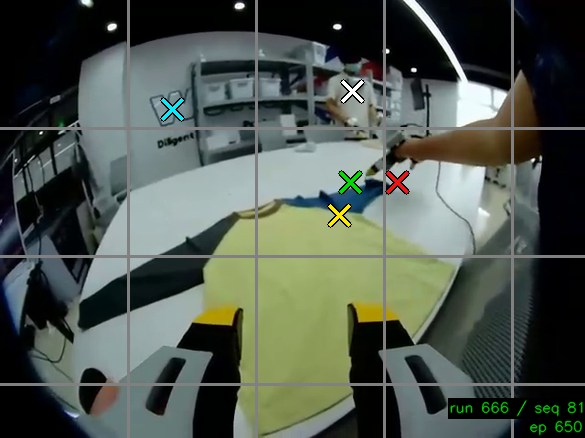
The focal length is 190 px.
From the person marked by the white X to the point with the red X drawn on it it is 1298 mm.
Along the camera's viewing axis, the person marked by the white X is 1426 mm out.
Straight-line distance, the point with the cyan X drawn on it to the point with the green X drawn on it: 2543 mm.
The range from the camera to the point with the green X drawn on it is 637 mm.
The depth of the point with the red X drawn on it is 624 mm.
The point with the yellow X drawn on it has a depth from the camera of 430 mm.
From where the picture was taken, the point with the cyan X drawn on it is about 1856 mm away.
